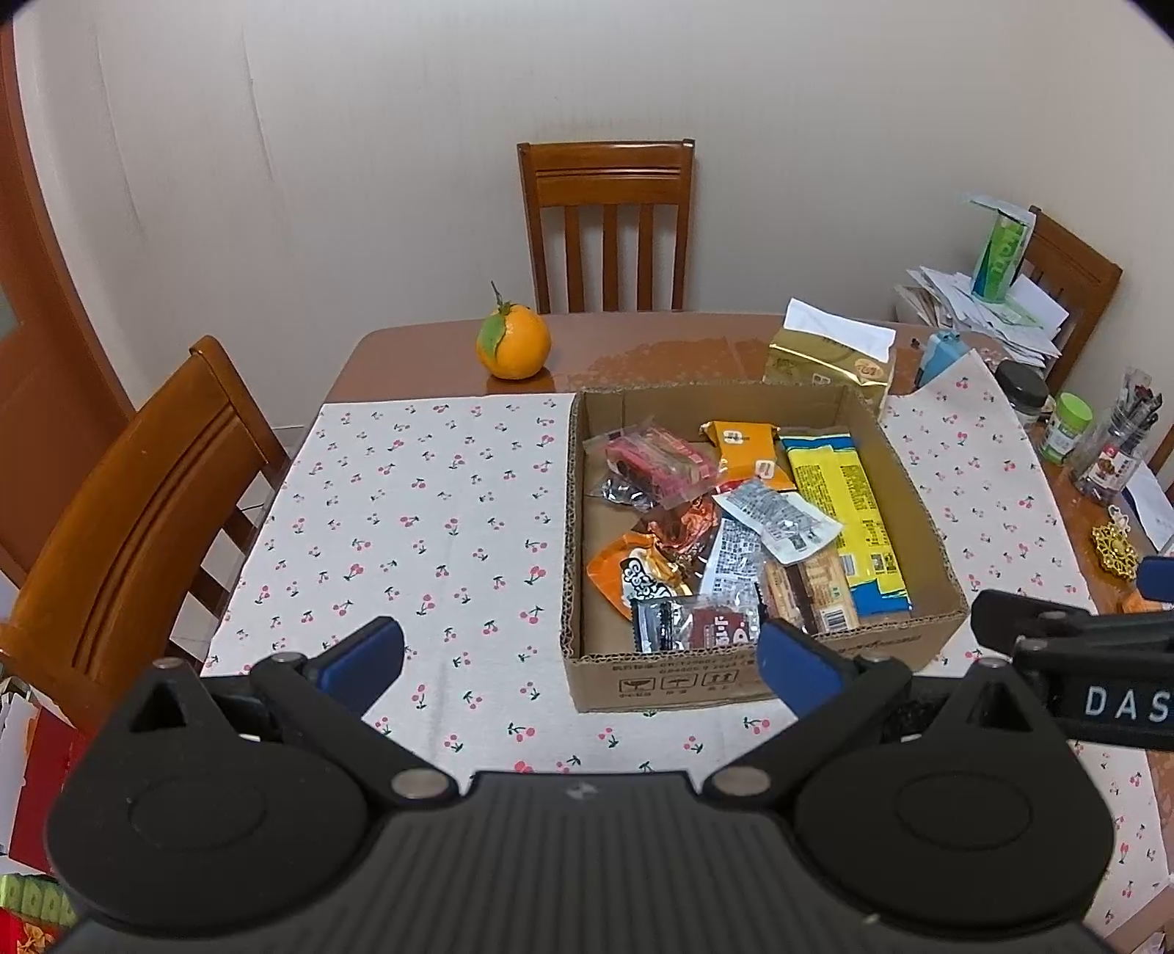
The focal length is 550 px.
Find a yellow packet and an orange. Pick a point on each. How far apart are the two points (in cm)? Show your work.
Yellow packet: at (825, 465), depth ≈ 42.0 cm
Orange: at (511, 339), depth ≈ 54.2 cm
Gap across the image ≈ 30.4 cm
Depth gap = 54.2 - 42.0 = 12.2 cm
Distance = sqrt(gap across the image^2 + depth gap^2) = sqrt(30.4^2 + 12.2^2) = 32.8 cm
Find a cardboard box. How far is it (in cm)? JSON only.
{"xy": [609, 677], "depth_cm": 28.8}
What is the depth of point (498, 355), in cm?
54.8
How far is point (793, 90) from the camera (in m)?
0.91
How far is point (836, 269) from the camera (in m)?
1.23
